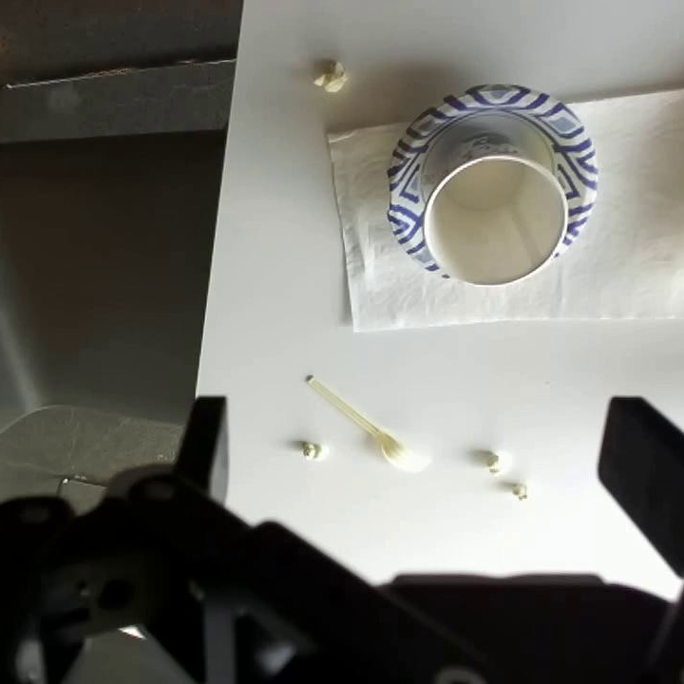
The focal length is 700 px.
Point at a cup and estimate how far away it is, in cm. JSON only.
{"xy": [498, 200], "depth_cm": 53.7}
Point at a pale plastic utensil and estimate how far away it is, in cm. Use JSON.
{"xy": [405, 459], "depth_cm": 69.2}
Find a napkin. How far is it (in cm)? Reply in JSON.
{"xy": [629, 274], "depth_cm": 55.4}
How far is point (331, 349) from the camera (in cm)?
64.9
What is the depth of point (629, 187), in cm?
52.0
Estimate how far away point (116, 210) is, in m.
0.898
